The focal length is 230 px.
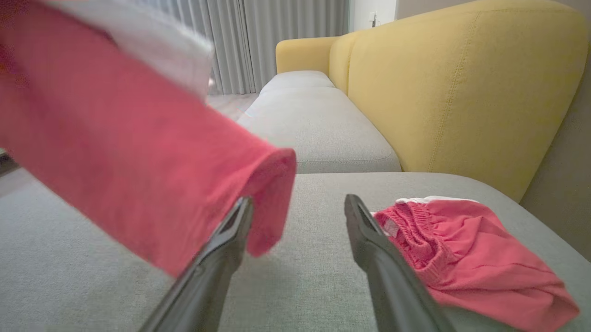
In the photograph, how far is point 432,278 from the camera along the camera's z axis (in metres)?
0.20

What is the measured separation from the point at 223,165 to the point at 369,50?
3.595ft

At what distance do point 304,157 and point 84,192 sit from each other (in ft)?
1.56

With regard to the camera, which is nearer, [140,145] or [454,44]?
[140,145]

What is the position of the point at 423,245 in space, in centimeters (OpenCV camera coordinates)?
(12.7, 6.1, 22.4)

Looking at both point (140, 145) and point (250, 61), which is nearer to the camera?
point (140, 145)

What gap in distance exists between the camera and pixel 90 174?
0.560ft

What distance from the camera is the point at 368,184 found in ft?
1.34

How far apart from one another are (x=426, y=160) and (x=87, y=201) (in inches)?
25.26

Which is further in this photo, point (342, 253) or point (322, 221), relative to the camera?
point (322, 221)

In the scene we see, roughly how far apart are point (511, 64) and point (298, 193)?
49.6 centimetres

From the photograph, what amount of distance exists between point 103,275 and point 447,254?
0.37 metres

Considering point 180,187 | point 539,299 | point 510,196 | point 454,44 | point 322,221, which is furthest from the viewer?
point 510,196

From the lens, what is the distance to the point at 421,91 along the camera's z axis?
0.56 meters

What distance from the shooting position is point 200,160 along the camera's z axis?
161 mm

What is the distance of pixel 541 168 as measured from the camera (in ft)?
1.78

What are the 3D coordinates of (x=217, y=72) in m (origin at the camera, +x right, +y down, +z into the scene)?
(-1.198, -1.707, 3.440)

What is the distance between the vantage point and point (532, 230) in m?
0.30

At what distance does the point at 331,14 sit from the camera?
309.5cm

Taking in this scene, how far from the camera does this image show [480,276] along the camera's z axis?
0.20 meters

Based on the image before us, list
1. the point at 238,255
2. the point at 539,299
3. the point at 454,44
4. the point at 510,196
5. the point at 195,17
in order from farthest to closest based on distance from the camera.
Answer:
the point at 195,17, the point at 510,196, the point at 454,44, the point at 539,299, the point at 238,255

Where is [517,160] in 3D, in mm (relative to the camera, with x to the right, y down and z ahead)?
(533, -57, 527)

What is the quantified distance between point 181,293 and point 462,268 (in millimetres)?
245
